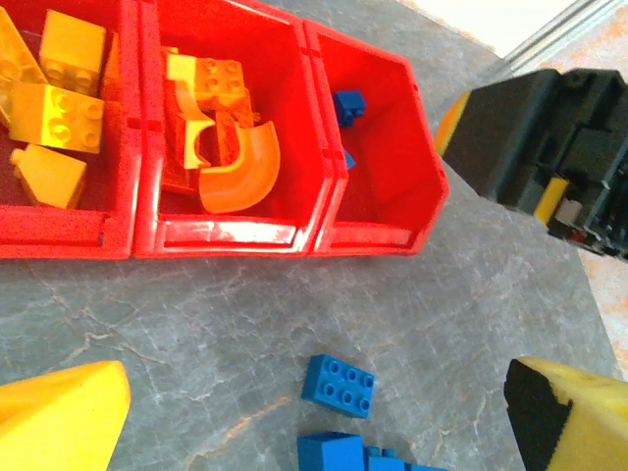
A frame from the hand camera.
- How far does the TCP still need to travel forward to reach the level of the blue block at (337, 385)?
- 13.3 cm.
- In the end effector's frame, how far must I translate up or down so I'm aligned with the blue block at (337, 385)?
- 14.4 cm down.
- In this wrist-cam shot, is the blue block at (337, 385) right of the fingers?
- Yes.
